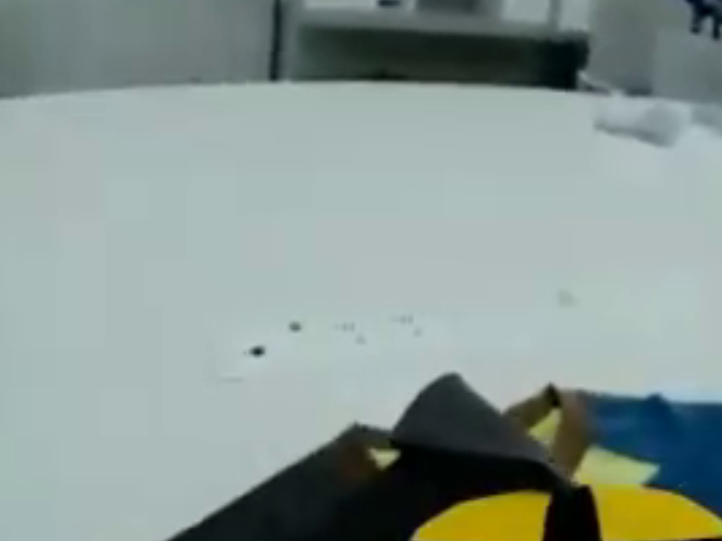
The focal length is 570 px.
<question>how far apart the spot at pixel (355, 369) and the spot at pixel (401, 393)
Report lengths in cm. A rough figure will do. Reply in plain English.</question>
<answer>In the real scene, the spot at pixel (355, 369) and the spot at pixel (401, 393) are separated by 3 centimetres, point to point.</answer>
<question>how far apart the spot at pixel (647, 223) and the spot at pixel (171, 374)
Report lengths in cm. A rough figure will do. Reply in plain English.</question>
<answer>In the real scene, the spot at pixel (647, 223) and the spot at pixel (171, 374) are separated by 46 centimetres, point to point.</answer>
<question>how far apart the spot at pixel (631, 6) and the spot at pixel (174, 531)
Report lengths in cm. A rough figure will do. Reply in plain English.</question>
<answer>In the real scene, the spot at pixel (631, 6) and the spot at pixel (174, 531) are separated by 196 centimetres, point to point.</answer>
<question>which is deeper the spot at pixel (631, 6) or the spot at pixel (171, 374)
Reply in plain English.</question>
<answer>Comparing the spot at pixel (631, 6) with the spot at pixel (171, 374), the object at greater depth is the spot at pixel (631, 6).</answer>
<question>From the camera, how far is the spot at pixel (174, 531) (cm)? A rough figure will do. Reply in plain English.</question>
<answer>Seen from the camera, the spot at pixel (174, 531) lies at a depth of 24 centimetres.</answer>
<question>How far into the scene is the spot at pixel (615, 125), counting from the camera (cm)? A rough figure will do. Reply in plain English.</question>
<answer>The distance between the lens and the spot at pixel (615, 125) is 79 centimetres.</answer>
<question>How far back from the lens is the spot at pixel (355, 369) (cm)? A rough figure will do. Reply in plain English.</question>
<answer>The camera is separated from the spot at pixel (355, 369) by 34 centimetres.</answer>
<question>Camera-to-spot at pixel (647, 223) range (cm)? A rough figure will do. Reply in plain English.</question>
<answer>The spot at pixel (647, 223) sits 52 centimetres from the camera.</answer>
